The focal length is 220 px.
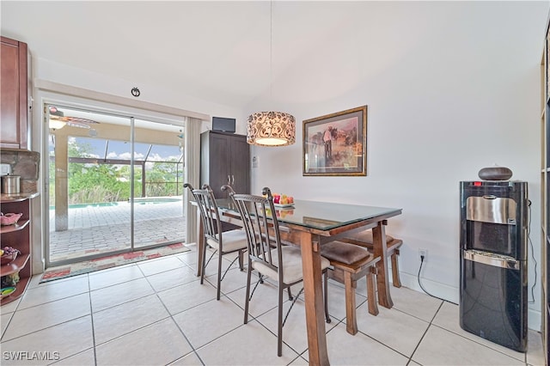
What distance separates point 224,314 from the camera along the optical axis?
184cm

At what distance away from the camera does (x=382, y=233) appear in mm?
1900

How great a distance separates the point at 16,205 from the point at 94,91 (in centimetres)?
157

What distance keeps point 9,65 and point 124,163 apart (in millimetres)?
1744

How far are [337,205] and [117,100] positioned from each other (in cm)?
319

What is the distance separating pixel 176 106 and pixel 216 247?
2.54 metres

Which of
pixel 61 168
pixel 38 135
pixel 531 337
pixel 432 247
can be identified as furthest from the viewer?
pixel 61 168

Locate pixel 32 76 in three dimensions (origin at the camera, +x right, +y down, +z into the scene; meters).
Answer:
(-2.71, -1.20, 2.45)

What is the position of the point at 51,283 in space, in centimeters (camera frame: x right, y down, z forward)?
(-238, 107, 233)

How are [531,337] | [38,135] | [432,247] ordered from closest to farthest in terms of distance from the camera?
1. [531,337]
2. [432,247]
3. [38,135]

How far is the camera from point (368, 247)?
2.09m

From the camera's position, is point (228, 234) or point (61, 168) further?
point (61, 168)

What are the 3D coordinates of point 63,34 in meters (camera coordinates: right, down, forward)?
(-2.31, -1.61, 2.39)

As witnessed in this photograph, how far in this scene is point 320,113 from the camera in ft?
10.1

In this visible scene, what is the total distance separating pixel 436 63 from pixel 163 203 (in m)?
5.49

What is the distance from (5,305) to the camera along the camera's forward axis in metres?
1.92

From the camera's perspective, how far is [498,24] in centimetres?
179

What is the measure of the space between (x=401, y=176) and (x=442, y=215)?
0.51 meters

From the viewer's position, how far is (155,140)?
4238 mm

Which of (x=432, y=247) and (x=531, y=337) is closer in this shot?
(x=531, y=337)

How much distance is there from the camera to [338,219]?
1550 mm

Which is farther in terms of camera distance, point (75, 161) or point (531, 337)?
point (75, 161)

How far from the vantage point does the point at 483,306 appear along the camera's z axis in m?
1.54
